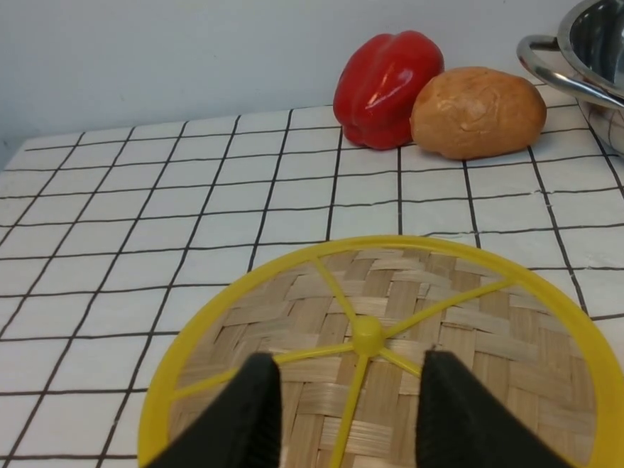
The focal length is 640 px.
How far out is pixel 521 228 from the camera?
14.96 inches

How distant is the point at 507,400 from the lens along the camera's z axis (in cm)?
27.2

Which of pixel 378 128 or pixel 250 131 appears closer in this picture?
pixel 378 128

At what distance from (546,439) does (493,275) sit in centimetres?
10.1

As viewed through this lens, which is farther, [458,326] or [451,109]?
[451,109]

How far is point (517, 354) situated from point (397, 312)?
6.1 cm

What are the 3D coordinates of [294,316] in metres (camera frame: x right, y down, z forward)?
(-0.009, 0.043, 0.332)

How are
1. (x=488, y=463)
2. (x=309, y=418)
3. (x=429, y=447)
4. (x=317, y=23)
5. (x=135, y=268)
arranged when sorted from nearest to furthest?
(x=488, y=463) → (x=429, y=447) → (x=309, y=418) → (x=135, y=268) → (x=317, y=23)

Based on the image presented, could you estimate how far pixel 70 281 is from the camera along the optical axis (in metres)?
0.403

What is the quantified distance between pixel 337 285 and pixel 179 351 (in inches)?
3.50

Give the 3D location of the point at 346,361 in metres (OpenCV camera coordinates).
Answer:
(0.016, 0.060, 0.301)

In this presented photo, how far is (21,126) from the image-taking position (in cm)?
57.1

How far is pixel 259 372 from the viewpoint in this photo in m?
0.104

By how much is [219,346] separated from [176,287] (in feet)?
0.243

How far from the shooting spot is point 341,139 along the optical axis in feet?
1.630

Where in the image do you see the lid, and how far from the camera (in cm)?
(502, 330), 30.4 cm

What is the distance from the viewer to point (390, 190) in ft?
1.414

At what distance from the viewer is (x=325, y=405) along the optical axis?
0.927 feet
